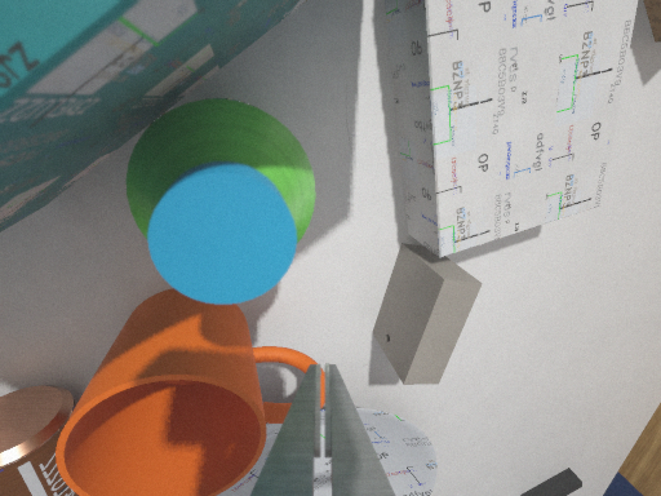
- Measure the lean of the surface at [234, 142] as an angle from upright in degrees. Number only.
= 31
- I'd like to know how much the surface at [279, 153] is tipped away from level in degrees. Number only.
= 59
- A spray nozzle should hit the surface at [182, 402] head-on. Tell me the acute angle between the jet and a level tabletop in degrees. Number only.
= 4
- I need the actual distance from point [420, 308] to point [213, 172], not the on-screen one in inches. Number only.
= 6.5
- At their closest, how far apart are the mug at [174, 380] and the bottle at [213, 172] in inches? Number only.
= 1.9
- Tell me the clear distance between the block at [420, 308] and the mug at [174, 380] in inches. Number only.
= 1.9
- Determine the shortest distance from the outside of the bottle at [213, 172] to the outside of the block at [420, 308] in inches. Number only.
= 3.8
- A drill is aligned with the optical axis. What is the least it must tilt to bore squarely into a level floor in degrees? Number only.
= 28
